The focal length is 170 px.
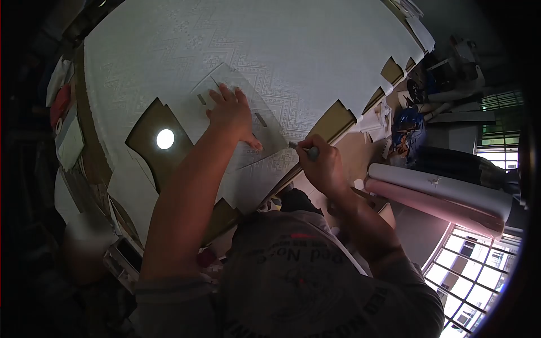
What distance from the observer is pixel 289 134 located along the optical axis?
1.384 ft

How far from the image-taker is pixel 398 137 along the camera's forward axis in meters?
1.475

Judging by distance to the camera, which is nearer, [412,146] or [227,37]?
[227,37]

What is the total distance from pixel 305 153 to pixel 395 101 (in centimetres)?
203.9

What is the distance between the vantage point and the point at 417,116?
1339 mm

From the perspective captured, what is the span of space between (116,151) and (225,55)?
1.382 feet

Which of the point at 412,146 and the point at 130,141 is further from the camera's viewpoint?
the point at 412,146

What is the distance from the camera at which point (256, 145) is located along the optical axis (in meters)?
0.400

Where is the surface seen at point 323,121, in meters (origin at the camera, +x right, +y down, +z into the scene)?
(0.150, -0.116, 0.438)

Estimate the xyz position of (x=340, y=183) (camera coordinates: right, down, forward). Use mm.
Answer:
(138, 36, 307)

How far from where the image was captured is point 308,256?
0.282 metres

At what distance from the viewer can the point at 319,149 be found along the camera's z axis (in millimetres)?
315

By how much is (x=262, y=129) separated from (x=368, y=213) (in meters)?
0.305

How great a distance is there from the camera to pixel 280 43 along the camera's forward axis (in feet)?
1.366

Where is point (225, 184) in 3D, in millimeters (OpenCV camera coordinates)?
(-102, 48, 408)

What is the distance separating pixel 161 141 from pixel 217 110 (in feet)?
5.482

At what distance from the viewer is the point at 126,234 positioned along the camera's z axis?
363mm

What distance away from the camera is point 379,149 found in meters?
1.490

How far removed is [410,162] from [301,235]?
1882 mm

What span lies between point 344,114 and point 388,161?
1402 mm

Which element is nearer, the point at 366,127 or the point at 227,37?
the point at 227,37
